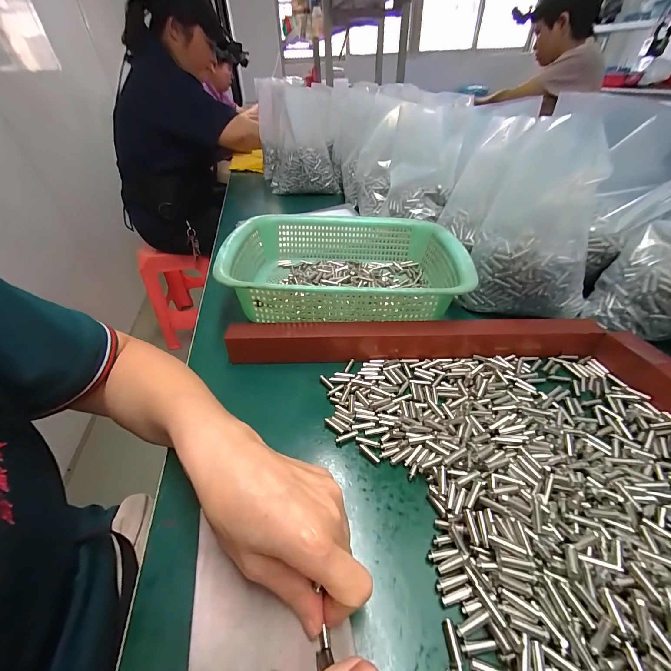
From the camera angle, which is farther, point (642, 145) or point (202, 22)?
point (202, 22)

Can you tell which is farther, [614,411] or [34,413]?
[614,411]

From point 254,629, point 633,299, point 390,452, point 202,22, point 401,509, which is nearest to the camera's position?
point 254,629

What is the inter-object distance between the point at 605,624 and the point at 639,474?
121mm

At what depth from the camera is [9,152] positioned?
1093mm

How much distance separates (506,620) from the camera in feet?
0.565

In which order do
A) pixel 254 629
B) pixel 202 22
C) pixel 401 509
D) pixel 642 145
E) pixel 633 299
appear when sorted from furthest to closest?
1. pixel 202 22
2. pixel 642 145
3. pixel 633 299
4. pixel 401 509
5. pixel 254 629

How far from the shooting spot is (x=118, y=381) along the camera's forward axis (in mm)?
268

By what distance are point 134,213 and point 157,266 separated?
0.241 meters

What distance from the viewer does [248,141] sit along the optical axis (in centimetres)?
97.0

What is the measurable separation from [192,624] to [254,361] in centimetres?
21.6

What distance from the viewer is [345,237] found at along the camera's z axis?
50.3 centimetres

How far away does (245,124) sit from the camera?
3.062ft

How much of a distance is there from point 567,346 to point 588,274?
6.44 inches

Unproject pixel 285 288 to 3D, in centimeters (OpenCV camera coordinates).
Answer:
(-5.1, -4.8, 31.8)

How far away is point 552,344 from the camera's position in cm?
33.8

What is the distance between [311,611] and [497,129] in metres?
0.578

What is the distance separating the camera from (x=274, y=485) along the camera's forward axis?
0.587 ft

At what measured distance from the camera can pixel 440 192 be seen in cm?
51.0

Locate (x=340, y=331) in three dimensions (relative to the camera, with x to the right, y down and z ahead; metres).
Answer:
(0.006, -0.004, 0.331)

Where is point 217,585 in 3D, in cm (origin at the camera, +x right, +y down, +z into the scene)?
(-7.2, 15.4, 19.2)

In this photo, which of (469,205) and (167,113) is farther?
(167,113)

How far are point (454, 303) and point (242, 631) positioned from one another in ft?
1.317
